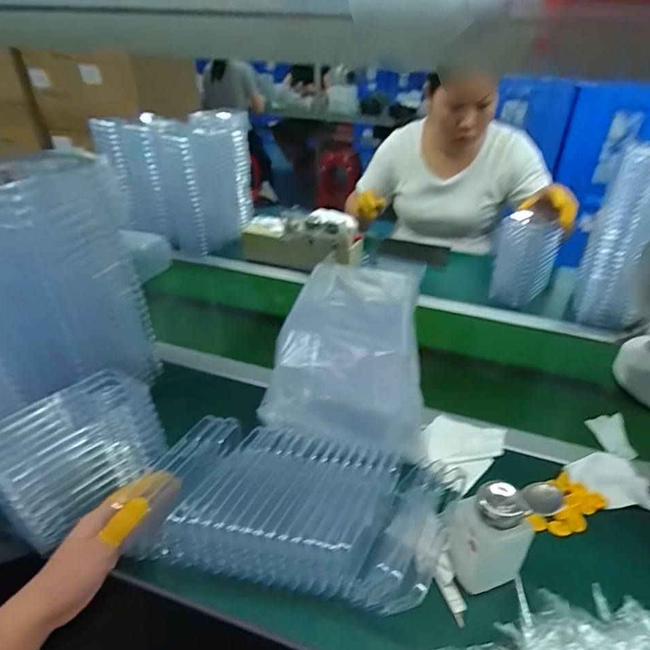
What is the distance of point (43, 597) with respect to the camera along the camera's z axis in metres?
0.357

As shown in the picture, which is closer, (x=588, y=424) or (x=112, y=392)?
(x=112, y=392)

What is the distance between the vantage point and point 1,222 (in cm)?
46.3

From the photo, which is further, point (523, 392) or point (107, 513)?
point (523, 392)

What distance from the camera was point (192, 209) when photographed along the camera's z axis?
1.226 meters

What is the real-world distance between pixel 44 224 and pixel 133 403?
20.7cm

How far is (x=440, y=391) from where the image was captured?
0.986 meters

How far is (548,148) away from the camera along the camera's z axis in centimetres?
208.1

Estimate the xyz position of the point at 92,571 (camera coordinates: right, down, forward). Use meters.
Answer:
(-0.194, 0.208, 0.368)

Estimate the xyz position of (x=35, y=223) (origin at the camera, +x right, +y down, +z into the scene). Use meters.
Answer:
(-0.292, -0.101, 0.480)

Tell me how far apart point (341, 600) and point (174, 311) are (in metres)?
0.697

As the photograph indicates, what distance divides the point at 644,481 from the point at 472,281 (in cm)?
76.2

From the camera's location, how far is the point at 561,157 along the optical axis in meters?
2.067

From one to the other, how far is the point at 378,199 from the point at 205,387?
0.688m

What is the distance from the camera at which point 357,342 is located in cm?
50.6

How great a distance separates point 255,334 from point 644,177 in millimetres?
763

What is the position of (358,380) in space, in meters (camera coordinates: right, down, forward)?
(0.038, 0.063, 0.485)

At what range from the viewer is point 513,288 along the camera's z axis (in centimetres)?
91.0

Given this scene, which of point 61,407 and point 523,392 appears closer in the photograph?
point 61,407

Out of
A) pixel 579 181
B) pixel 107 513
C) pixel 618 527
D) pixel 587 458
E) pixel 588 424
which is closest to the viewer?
pixel 107 513

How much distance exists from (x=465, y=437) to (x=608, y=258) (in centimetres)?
50.6

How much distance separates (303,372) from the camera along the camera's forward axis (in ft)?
1.627

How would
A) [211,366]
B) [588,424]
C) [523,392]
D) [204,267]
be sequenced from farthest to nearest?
[204,267] > [523,392] > [211,366] > [588,424]
